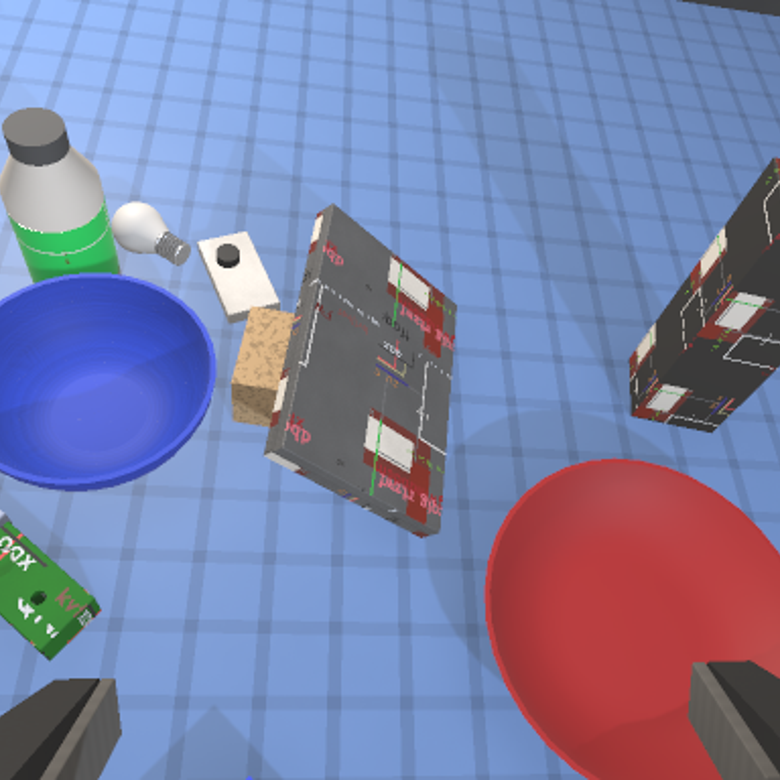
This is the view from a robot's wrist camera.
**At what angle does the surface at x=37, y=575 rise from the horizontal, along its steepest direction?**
Roughly 0°.

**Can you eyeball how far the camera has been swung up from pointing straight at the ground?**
Roughly 33°.

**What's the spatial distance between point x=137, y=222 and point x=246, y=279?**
Roughly 77 mm.

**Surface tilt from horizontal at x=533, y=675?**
Roughly 34°.

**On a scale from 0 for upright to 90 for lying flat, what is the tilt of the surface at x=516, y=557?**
Roughly 50°.

